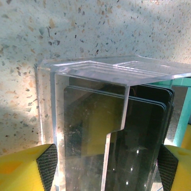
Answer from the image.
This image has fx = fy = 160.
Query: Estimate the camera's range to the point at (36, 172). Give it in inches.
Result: 2.8 inches
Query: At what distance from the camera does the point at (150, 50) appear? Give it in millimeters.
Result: 158 millimeters
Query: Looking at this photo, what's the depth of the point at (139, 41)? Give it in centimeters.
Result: 13.8 centimeters
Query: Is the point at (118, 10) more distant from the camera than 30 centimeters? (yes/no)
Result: no
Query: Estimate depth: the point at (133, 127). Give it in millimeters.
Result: 73 millimeters
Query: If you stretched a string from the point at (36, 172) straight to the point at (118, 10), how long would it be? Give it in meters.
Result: 0.112 meters
